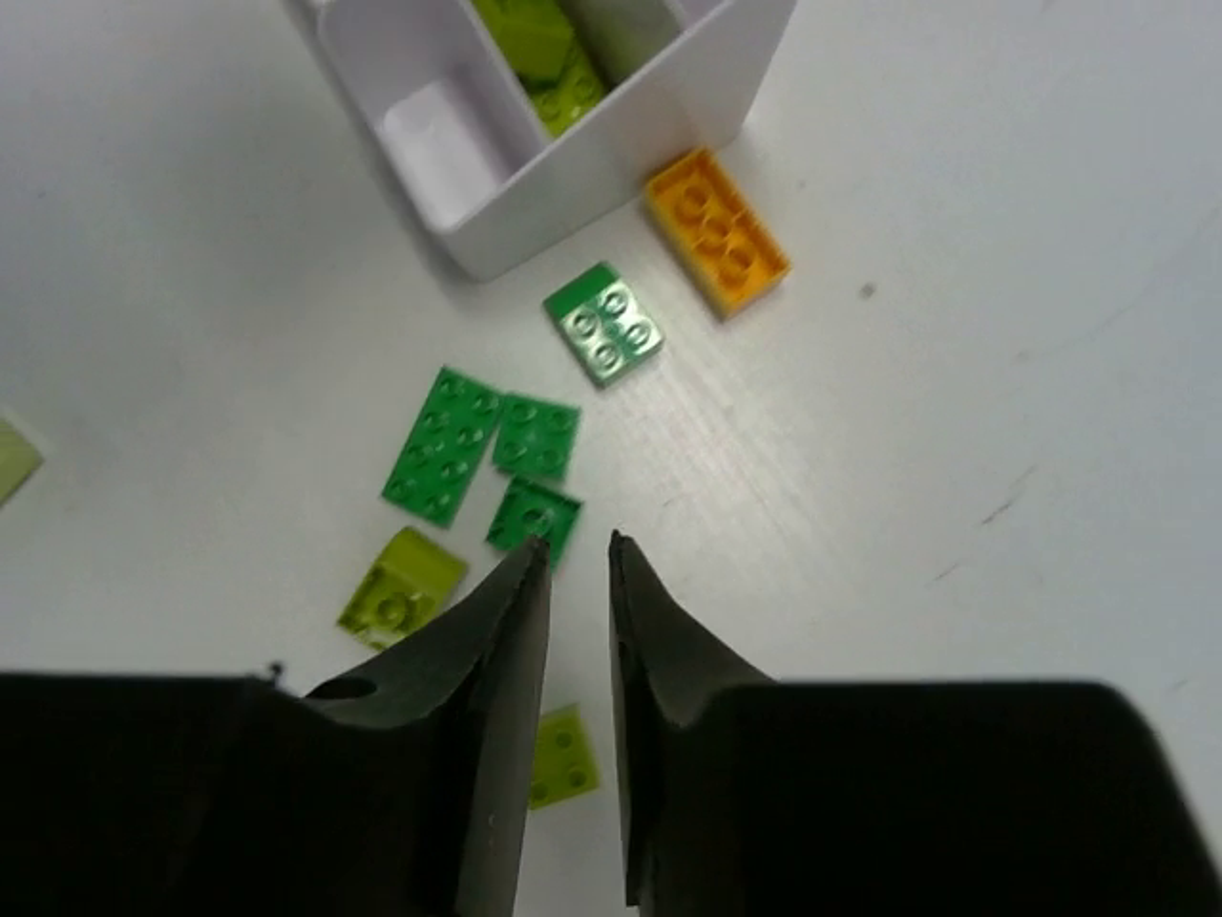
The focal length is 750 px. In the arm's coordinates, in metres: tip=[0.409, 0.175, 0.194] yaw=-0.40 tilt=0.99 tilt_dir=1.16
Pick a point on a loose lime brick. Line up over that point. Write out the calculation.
Loose lime brick: pixel (401, 583)
Going straight down, the gripper lands at: (594, 547)
Offset right in the picture ~ -0.079 m
Offset up in the picture ~ -0.015 m
Picture right, in the arm's axes = (cos(yaw), sin(yaw)) = (cos(-0.40), sin(-0.40)) = (0.921, -0.389)
Picture up, in the arm's axes = (-sin(yaw), cos(yaw)) = (0.389, 0.921)
Move = offset right * picture right + offset up * picture up = -0.079 * (0.921, -0.389) + (-0.015) * (0.389, 0.921) = (-0.079, 0.017) m
Target = tip + move = (0.409, 0.175) + (-0.079, 0.017) = (0.330, 0.192) m
Distance to move = sqrt((-0.079)**2 + 0.017**2) = 0.081 m
Lined up to begin with (within 0.02 m)? 0.081 >= 0.02, so no
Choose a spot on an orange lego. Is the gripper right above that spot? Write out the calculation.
Orange lego: pixel (715, 232)
Going straight down, the gripper lands at: (594, 547)
Offset right in the picture ~ 0.050 m
Offset up in the picture ~ 0.135 m
Picture right, in the arm's axes = (cos(yaw), sin(yaw)) = (cos(-0.40), sin(-0.40)) = (0.921, -0.389)
Picture up, in the arm's axes = (-sin(yaw), cos(yaw)) = (0.389, 0.921)
Move = offset right * picture right + offset up * picture up = 0.050 * (0.921, -0.389) + 0.135 * (0.389, 0.921) = (0.099, 0.105) m
Target = tip + move = (0.409, 0.175) + (0.099, 0.105) = (0.508, 0.280) m
Distance to move = sqrt(0.099**2 + 0.105**2) = 0.144 m
Lined up (within 0.02 m)? 0.144 >= 0.02, so no
